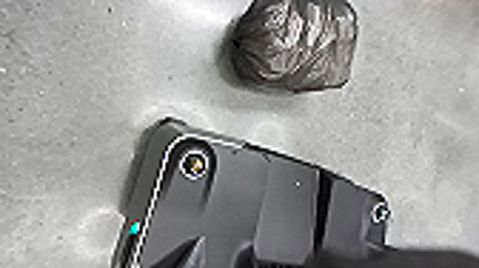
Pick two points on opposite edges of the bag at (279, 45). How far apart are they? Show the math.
True size ≈ 32.3 cm
Opposite edges: (235, 45), (354, 45)
Size in pixels = 354 - 235 = 119 px
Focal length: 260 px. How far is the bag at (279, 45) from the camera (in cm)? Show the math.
Depth = focal length * true size / size in pixels = 260 * 32.3 / 119 = 70.6 cm
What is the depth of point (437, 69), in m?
1.27
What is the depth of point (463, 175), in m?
1.43
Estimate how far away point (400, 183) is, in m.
1.22
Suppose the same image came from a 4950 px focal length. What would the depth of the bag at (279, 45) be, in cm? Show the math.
Depth = focal length * true size / size in pixels = 4950 * 32.3 / 119 = 1343.6 cm
